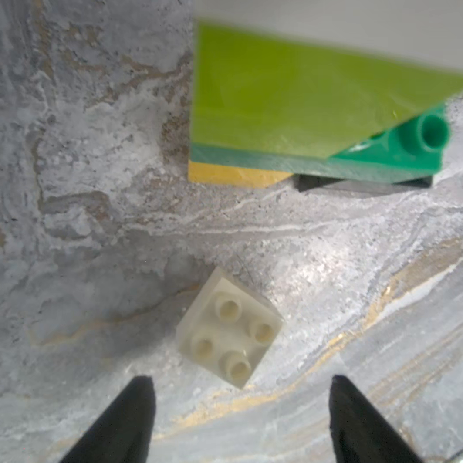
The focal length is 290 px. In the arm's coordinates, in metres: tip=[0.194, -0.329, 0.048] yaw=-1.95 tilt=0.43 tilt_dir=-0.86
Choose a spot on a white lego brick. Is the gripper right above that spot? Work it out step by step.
White lego brick: pixel (229, 326)
Spot straight below the gripper: (233, 365)
Error right in the image: about -0.001 m
Error up in the image: about 0.014 m
Image right, in the arm's axes = (cos(yaw), sin(yaw)) = (cos(-1.95), sin(-1.95)) = (-0.370, -0.929)
Image up, in the arm's axes = (-sin(yaw), cos(yaw)) = (0.929, -0.370)
Move = error right * image right + error up * image up = -0.001 * (-0.370, -0.929) + 0.014 * (0.929, -0.370) = (0.013, -0.004) m
Target = tip + move = (0.194, -0.329) + (0.013, -0.004) = (0.207, -0.333) m
Length of the move = sqrt(0.013^2 + (-0.004)^2) = 0.014 m
Lined up (within 0.02 m)? 0.014 < 0.02, so yes
